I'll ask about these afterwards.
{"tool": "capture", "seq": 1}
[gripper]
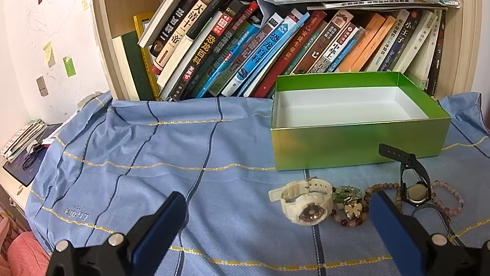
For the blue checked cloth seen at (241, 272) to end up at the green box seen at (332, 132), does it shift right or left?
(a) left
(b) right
(b)
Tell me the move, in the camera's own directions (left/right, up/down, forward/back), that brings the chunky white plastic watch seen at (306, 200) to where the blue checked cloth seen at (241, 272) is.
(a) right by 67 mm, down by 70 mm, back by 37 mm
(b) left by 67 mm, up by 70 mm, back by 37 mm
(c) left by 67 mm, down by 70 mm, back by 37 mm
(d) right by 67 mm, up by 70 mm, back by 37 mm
(c)
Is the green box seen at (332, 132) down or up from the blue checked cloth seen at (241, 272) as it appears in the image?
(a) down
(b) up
(b)
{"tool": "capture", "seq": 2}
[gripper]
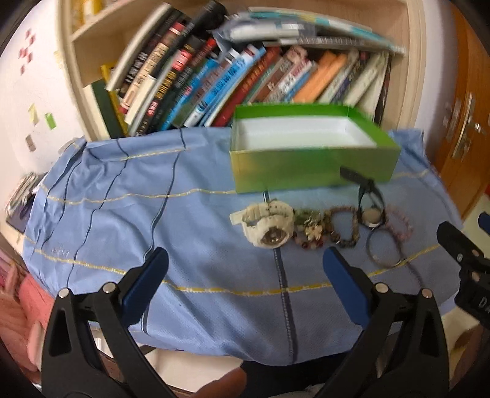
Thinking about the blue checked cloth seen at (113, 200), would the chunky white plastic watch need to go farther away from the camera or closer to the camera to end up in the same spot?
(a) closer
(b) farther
(b)
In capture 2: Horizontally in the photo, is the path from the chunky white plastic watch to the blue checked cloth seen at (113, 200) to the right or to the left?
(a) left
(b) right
(a)
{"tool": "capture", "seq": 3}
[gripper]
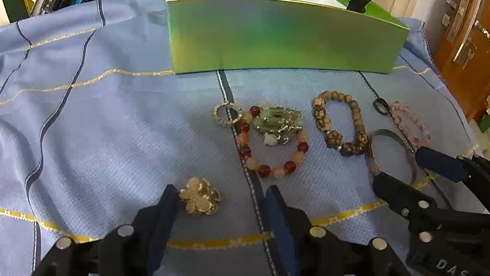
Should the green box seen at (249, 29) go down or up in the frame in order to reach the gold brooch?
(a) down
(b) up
(a)
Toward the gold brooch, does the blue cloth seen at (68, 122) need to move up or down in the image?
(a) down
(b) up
(a)
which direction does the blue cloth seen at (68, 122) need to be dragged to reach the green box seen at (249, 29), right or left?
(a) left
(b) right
(b)
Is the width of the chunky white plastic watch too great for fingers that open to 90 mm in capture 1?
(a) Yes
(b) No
(b)
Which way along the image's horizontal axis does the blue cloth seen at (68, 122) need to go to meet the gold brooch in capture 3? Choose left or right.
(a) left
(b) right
(b)
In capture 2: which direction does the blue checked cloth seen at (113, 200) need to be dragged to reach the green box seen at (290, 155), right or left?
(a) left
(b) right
(b)
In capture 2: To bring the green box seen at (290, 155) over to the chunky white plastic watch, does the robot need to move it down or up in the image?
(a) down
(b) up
(a)
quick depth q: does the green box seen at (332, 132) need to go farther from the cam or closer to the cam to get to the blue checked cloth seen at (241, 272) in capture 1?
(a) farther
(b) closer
(b)
